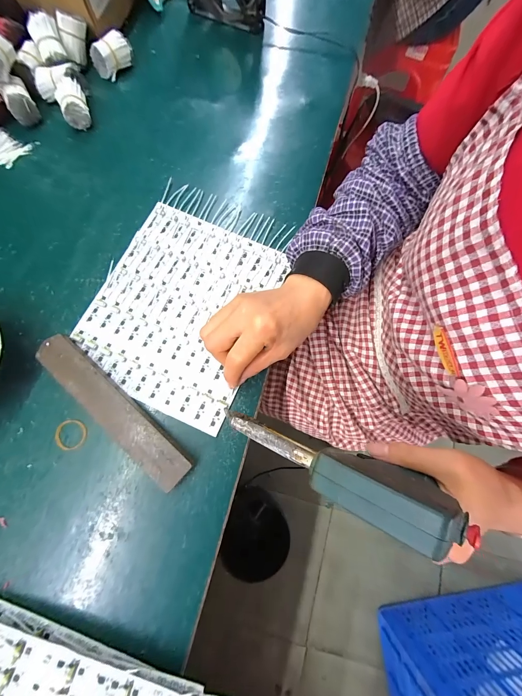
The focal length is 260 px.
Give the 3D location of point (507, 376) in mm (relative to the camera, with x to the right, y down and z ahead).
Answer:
(162, 19, 172)

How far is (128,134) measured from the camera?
0.365 m

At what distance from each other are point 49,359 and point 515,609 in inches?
53.19

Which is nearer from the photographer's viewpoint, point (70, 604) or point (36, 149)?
point (70, 604)

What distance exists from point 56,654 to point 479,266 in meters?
0.440

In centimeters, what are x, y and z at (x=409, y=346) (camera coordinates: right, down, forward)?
(14.0, -0.1, 24.6)

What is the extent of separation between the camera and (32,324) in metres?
0.297

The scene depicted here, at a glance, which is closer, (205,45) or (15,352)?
(15,352)

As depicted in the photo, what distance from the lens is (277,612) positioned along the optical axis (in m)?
0.864

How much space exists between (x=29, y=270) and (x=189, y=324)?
0.663 feet

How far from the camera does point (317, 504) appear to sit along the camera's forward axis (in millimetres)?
908

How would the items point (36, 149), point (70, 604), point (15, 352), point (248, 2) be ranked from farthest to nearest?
point (248, 2), point (36, 149), point (15, 352), point (70, 604)

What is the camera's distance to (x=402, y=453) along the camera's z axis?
0.682ft

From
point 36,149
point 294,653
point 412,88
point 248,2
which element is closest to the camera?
point 36,149

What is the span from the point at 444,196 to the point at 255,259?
0.193 m

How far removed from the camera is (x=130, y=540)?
252 millimetres

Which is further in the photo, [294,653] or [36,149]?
[294,653]

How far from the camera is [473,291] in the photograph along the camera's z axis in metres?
0.183

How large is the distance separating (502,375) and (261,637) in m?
1.112

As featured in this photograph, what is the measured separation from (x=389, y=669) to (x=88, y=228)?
133.8cm

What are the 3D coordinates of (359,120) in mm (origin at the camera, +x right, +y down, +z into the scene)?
(244, -567, 653)

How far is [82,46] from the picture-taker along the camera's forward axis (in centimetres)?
36.3

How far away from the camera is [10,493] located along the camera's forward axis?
25.4 centimetres
